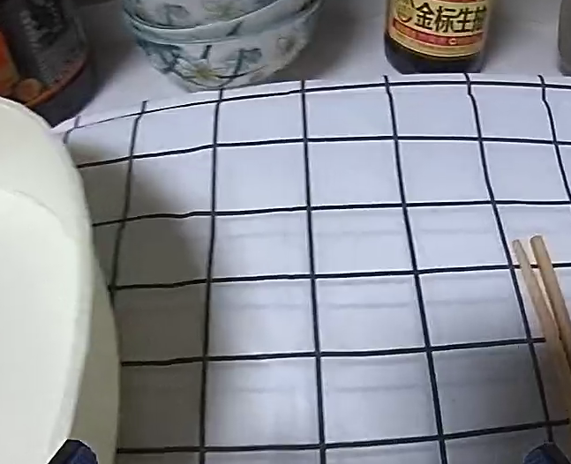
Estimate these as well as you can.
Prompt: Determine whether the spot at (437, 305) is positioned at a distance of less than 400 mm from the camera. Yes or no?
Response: Yes

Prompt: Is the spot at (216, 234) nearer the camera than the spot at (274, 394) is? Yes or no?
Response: No

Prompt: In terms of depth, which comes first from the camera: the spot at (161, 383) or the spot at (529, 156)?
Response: Going with the spot at (161, 383).

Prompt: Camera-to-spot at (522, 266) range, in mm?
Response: 239 mm, roughly.

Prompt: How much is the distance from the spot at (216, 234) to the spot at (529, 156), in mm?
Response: Somewhere around 173 mm.

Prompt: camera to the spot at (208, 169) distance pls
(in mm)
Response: That's 278 mm.

